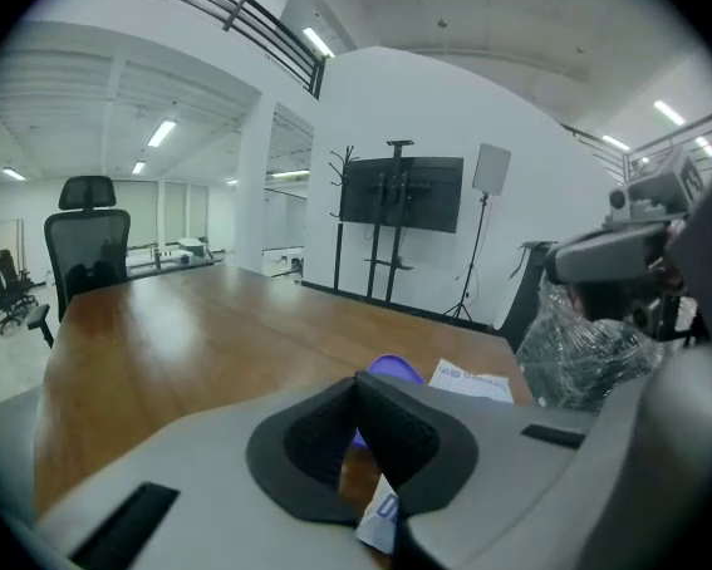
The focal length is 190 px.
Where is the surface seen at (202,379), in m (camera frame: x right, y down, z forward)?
(-0.188, 0.117, 0.181)

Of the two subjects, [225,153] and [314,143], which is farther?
[225,153]

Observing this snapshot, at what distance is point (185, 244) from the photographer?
4168mm

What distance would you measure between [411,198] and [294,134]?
2673mm

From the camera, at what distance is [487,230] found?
1667mm

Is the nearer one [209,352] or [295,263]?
[209,352]

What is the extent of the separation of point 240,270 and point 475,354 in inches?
29.38

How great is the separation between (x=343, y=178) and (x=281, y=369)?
183.4 cm

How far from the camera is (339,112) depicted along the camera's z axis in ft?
6.460

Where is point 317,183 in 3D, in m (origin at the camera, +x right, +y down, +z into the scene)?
(-0.506, -1.326, 2.286)

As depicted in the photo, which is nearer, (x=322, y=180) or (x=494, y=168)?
(x=494, y=168)

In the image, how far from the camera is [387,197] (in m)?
1.671

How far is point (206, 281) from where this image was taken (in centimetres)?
49.2

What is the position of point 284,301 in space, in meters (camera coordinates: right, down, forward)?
(-0.169, 0.040, 0.431)

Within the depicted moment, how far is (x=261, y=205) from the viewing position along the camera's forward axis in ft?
5.812

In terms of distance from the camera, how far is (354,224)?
7.155 ft

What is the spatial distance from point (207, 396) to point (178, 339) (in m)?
0.147

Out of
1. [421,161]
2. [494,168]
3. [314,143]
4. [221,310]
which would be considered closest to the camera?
[221,310]

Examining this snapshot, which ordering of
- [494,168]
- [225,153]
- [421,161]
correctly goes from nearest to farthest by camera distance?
[494,168], [421,161], [225,153]

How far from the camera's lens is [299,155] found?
3553mm

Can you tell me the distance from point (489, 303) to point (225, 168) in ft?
20.194

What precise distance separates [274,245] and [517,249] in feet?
9.976

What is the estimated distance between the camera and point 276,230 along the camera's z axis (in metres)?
2.629
